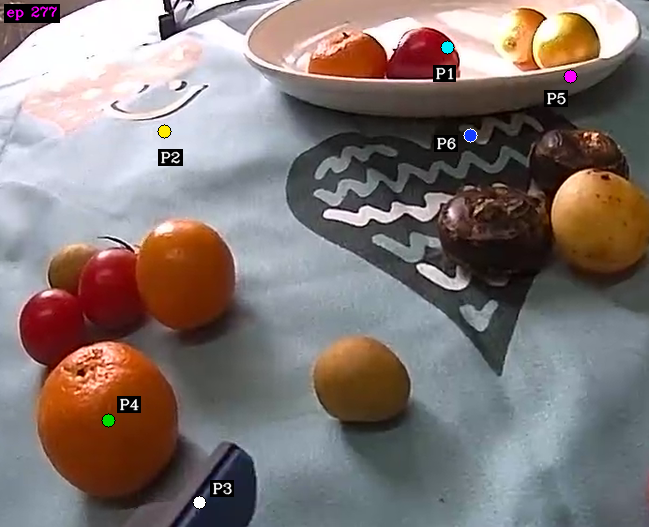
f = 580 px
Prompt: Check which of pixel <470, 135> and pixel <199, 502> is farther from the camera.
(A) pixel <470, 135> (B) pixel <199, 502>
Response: A

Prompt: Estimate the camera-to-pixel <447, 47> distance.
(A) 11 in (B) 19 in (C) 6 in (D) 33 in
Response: A

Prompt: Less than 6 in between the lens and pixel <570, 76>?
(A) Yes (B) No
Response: B

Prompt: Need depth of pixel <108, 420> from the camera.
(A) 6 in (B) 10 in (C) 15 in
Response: A

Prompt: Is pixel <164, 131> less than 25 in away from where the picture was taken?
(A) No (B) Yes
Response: B

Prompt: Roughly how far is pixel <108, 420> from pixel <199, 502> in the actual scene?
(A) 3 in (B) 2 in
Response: A

